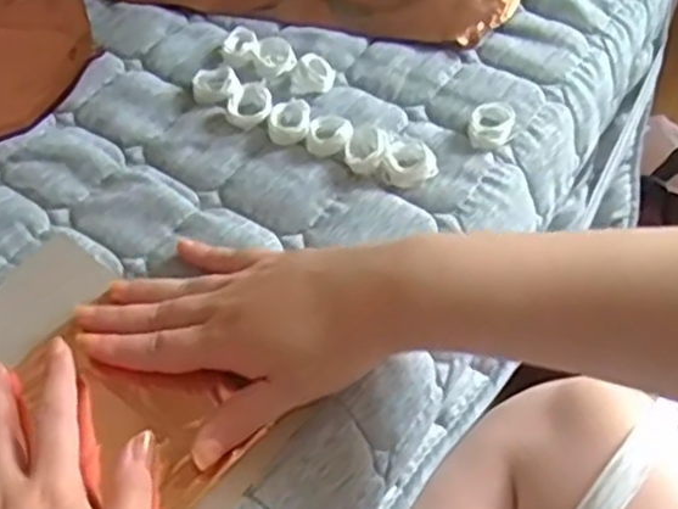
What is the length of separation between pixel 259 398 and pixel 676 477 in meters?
0.326

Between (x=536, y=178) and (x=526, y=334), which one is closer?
(x=526, y=334)

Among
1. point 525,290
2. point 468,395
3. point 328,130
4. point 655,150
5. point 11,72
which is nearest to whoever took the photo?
point 525,290

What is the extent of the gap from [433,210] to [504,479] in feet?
0.717

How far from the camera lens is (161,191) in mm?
508

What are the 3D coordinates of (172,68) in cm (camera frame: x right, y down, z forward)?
(-11.6, -13.0, 57.3)

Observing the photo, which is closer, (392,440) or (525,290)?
(525,290)

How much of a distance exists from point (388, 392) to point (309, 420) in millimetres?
49

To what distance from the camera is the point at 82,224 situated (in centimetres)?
49.5

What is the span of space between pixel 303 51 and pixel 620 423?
340 millimetres

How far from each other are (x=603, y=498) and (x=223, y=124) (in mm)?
348

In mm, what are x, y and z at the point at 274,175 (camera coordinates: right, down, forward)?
(-40, -49, 510)

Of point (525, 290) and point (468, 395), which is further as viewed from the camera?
point (468, 395)

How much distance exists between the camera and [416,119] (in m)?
0.539

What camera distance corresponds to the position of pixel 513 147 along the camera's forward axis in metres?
0.522

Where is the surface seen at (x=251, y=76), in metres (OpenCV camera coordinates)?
(-0.059, -0.121, 0.558)

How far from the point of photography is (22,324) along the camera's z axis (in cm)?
46.0

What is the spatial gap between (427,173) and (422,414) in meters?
0.144

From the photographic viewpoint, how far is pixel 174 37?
0.591 metres

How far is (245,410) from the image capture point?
0.405 m

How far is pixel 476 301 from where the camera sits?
1.268 feet

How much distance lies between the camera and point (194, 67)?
57.0 centimetres

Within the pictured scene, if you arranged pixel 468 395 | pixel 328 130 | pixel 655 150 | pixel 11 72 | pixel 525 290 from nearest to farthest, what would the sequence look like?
1. pixel 525 290
2. pixel 328 130
3. pixel 11 72
4. pixel 468 395
5. pixel 655 150
